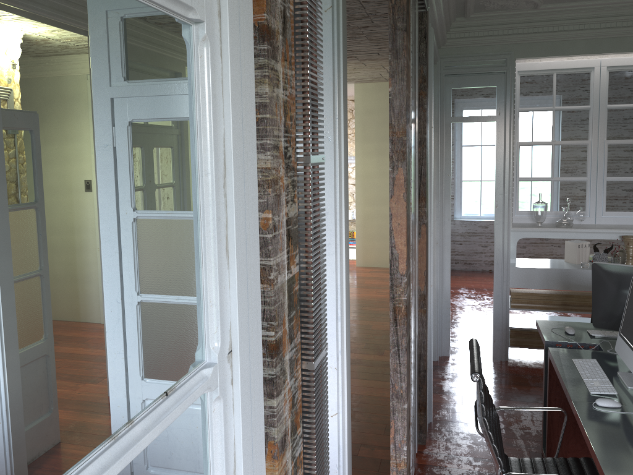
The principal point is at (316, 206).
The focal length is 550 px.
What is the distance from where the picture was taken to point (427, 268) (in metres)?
3.56

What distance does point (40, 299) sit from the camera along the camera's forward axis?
1.47 feet

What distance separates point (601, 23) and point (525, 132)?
108 centimetres

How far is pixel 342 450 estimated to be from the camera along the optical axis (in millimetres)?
2605

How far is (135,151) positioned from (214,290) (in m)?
0.24

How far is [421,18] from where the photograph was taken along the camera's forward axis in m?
3.28

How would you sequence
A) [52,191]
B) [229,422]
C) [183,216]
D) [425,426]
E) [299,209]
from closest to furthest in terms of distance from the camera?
[52,191]
[183,216]
[229,422]
[299,209]
[425,426]

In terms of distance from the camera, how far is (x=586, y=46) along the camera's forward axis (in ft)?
14.8

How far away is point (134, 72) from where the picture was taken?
57 centimetres

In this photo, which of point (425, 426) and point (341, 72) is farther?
point (425, 426)

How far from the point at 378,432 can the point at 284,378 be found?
3054 millimetres

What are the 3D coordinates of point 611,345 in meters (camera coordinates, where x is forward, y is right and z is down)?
(3.22, 1.74, 0.82)

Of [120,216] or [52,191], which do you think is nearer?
[52,191]

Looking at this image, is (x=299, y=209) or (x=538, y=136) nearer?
(x=299, y=209)

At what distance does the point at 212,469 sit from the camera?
2.50 feet

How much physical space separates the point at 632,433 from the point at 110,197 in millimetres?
2435

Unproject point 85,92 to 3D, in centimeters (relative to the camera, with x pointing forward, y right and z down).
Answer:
(50, -21, -10)

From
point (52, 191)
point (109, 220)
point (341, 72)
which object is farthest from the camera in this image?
point (341, 72)

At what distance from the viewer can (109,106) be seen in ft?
1.75

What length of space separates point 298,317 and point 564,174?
15.1 ft

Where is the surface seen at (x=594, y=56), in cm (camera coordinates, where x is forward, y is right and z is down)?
(483, 245, -133)

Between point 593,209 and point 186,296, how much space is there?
5.00 metres

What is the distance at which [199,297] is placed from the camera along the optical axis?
0.72 m
